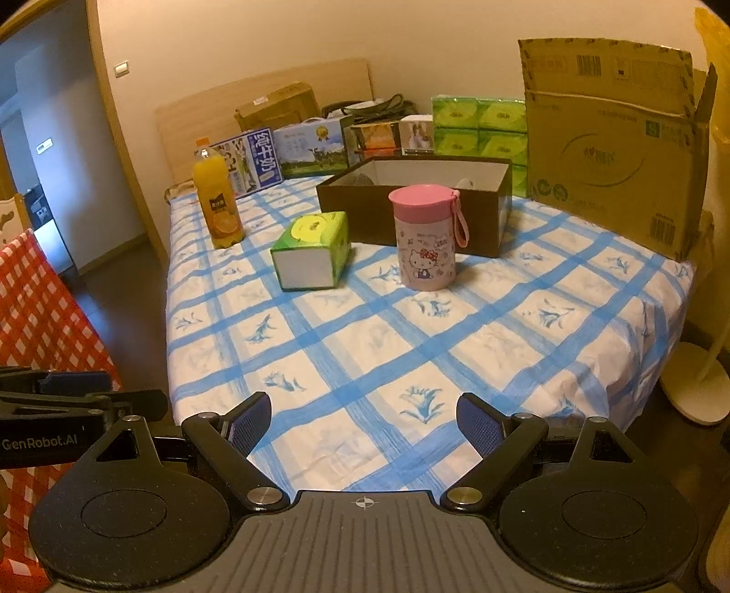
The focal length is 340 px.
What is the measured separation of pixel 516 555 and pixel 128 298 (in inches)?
98.53

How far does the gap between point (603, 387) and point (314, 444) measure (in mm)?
322

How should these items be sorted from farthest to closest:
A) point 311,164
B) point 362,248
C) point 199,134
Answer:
point 199,134
point 311,164
point 362,248

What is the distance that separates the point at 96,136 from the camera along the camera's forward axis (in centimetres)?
189.5

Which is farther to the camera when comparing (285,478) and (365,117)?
(365,117)

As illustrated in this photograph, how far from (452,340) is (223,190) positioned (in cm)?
61.8

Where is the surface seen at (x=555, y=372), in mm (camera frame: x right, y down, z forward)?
(212, 64, 333)

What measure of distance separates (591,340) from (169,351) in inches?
23.62

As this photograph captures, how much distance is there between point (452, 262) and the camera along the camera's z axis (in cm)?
48.7

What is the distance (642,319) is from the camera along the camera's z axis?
0.358 meters

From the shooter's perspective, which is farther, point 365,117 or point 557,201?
point 365,117

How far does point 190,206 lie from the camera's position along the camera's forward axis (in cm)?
118.5

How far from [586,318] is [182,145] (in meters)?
1.958

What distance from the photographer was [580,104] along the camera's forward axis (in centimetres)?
47.4

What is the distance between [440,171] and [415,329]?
46.4cm

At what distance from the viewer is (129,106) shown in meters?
1.287

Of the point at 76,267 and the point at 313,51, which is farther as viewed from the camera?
the point at 76,267

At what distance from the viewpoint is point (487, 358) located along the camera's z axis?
370mm

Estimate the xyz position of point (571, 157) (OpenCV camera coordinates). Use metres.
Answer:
(0.436, -0.330, 0.565)

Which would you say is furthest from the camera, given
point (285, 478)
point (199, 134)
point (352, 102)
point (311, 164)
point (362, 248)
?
point (352, 102)

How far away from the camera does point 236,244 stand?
0.773 meters

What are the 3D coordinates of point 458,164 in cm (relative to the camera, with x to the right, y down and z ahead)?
(21.0, -33.3, 68.9)

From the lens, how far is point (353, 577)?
41 millimetres
